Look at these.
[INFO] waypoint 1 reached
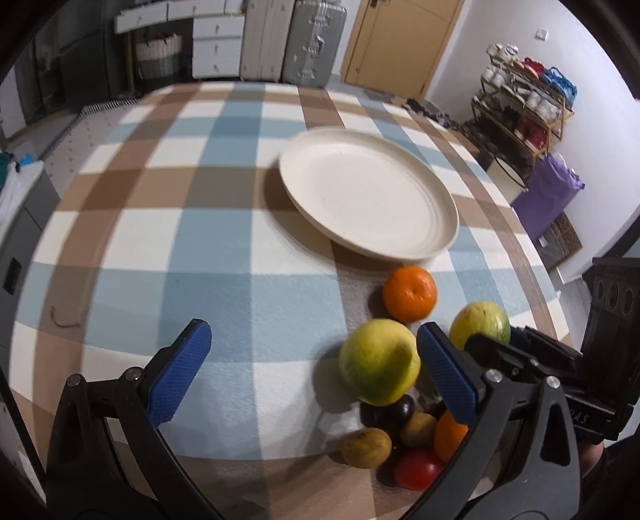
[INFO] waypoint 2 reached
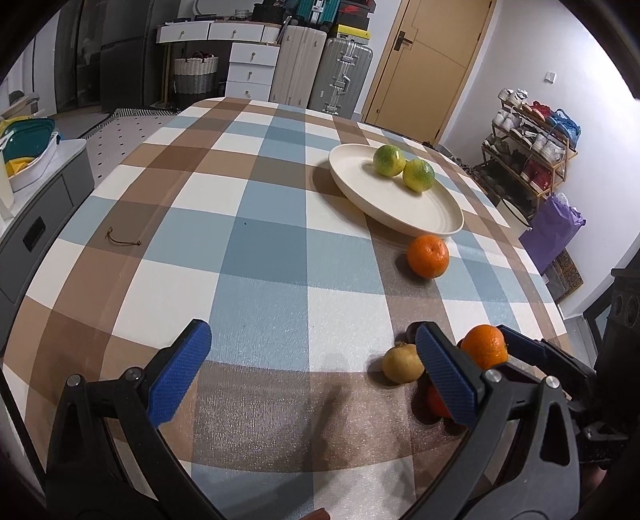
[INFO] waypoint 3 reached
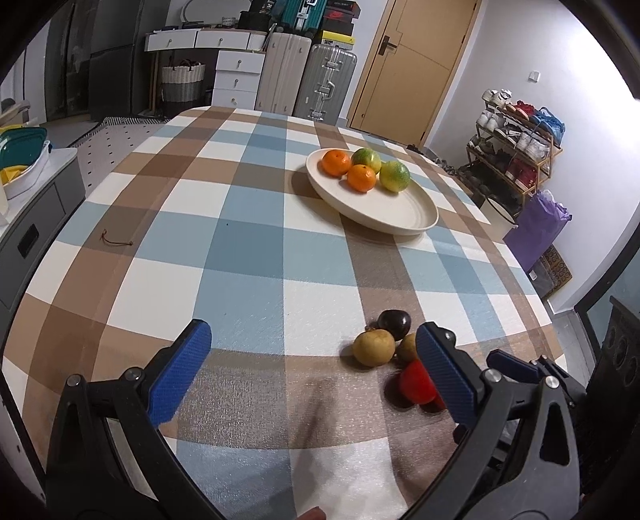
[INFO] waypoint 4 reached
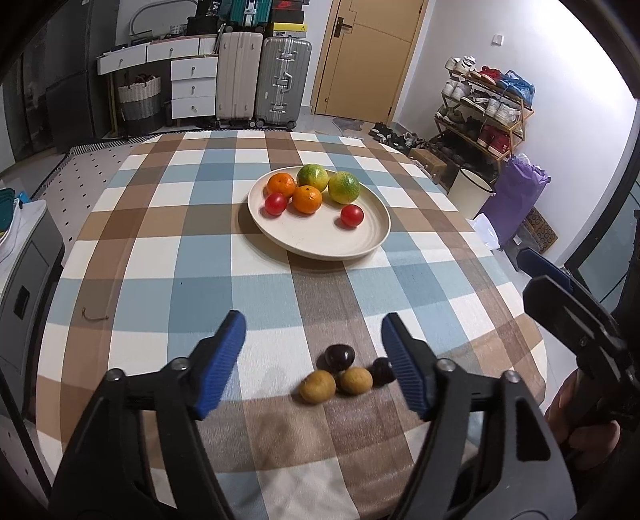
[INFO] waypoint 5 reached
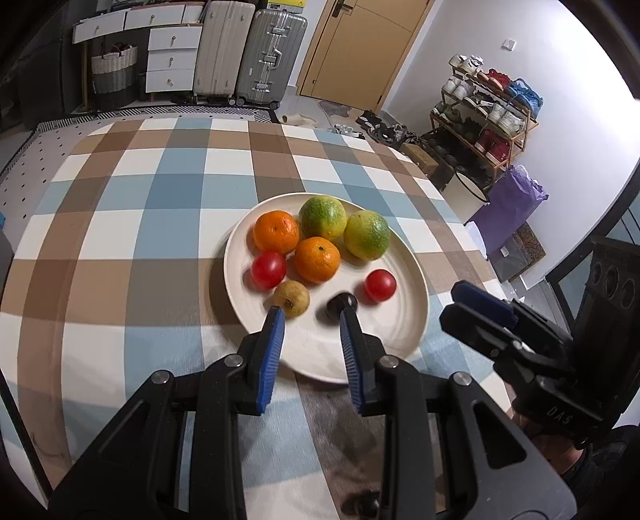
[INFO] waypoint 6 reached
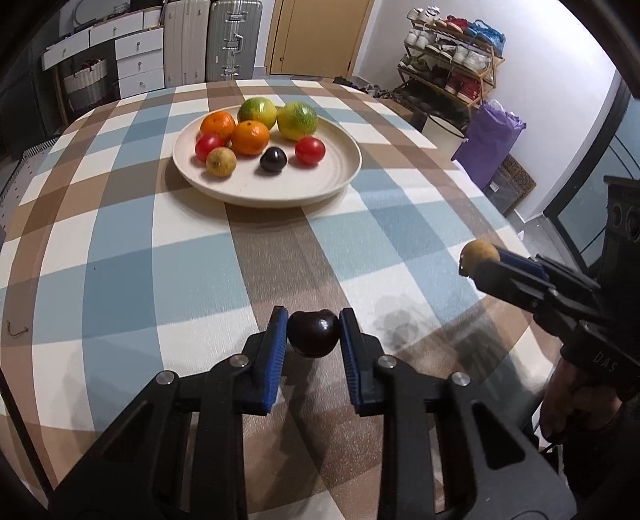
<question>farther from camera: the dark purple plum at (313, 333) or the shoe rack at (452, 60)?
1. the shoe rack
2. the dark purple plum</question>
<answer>1</answer>
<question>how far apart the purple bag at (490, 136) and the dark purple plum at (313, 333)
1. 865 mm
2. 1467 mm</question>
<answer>2</answer>
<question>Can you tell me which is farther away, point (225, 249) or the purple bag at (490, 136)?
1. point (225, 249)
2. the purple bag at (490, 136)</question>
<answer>2</answer>
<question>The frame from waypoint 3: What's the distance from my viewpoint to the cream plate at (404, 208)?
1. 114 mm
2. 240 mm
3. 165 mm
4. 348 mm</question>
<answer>4</answer>
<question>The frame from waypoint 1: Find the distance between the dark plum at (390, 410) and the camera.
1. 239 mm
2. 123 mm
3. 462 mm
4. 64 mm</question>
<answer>2</answer>
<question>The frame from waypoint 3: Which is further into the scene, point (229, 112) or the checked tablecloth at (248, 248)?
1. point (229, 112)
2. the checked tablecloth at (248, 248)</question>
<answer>1</answer>
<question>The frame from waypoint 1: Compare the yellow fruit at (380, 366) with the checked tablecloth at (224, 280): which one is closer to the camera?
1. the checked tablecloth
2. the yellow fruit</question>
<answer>2</answer>
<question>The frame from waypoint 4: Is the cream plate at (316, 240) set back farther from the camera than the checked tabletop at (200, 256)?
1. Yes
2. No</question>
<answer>1</answer>
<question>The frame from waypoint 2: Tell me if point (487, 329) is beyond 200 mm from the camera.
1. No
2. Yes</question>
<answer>1</answer>
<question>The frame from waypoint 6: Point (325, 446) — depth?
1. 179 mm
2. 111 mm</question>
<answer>2</answer>
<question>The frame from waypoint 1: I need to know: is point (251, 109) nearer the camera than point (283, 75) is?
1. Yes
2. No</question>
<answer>1</answer>
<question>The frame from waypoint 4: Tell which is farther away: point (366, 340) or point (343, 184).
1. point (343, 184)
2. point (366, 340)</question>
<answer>1</answer>
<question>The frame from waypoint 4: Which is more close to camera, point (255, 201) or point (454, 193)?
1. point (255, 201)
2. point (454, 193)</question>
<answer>1</answer>
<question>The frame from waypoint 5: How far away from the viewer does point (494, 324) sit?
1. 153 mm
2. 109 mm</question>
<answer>2</answer>
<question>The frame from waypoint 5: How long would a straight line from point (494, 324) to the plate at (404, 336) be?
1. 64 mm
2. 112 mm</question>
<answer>2</answer>
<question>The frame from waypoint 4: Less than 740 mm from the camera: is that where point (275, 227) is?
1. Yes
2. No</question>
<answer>1</answer>
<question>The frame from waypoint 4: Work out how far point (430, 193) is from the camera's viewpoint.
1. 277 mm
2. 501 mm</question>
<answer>2</answer>
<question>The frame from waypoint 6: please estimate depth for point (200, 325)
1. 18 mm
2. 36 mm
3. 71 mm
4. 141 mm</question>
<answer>4</answer>
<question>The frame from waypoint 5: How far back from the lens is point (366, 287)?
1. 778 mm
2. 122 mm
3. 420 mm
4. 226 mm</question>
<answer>4</answer>
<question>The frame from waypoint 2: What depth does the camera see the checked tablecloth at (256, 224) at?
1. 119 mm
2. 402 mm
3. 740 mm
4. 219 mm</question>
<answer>4</answer>
